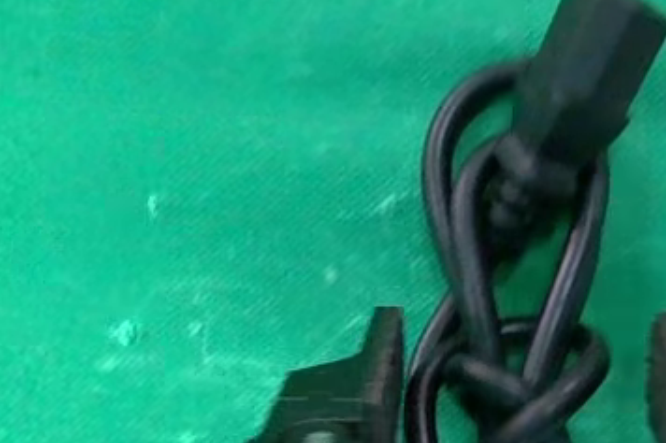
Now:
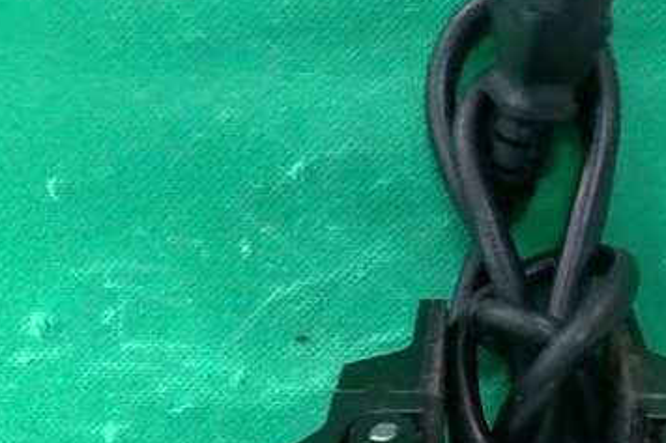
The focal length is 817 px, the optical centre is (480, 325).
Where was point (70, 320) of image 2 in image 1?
[157, 331]
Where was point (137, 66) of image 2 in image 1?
[243, 96]
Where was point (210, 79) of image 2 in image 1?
[312, 112]
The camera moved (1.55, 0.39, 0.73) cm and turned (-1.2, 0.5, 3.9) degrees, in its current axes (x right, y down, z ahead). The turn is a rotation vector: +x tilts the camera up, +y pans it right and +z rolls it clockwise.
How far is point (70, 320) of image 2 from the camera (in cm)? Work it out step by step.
Match in image 1: (157, 331)
Lens distortion: small
Without the rotation = (157, 331) rotated by (1.2, -0.5, -3.9) degrees = (149, 336)
Shift in x = 149 - 70 = 79 px
Pixels from centre = 149 - 480 = -331 px
Depth = (focal length · move right - pixels from centre · move ahead) / shift = (817 · 1.55 - (-331) · 0.73) / 79 = (1266.35 - (-241.63)) / 79 = 1507.98 / 79 = 19.1 cm
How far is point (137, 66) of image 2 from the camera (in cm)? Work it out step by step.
Match in image 1: (243, 96)
Lens distortion: small
Without the rotation = (243, 96) rotated by (1.2, -0.5, -3.9) degrees = (218, 94)
Shift in x = 218 - 137 = 81 px
Pixels from centre = 218 - 480 = -262 px
Depth = (focal length · move right - pixels from centre · move ahead) / shift = (817 · 1.55 - (-262) · 0.73) / 81 = (1266.35 - (-191.26)) / 81 = 1457.61 / 81 = 18.0 cm
